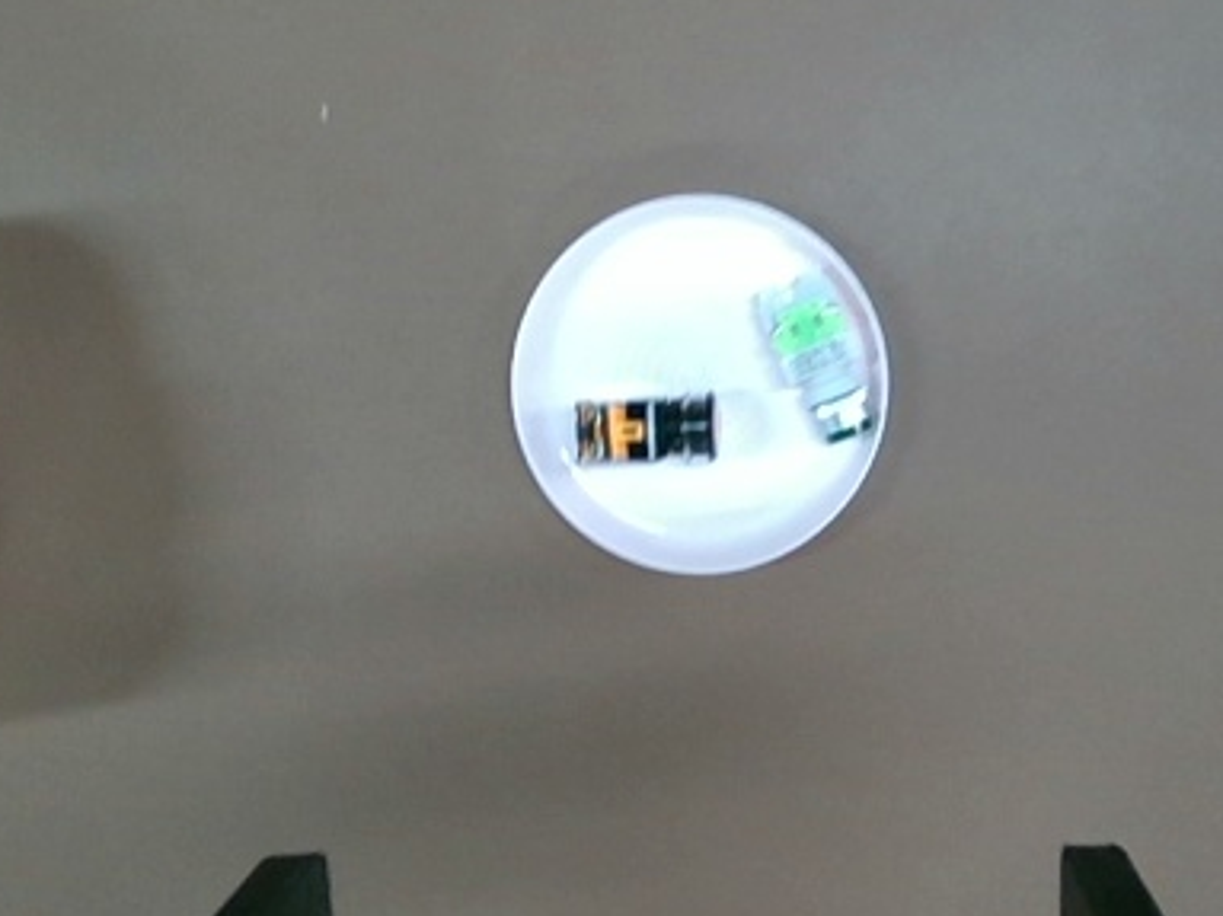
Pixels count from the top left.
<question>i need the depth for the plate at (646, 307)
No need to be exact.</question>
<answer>about 62 centimetres</answer>
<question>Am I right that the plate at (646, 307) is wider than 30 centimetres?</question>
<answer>no</answer>
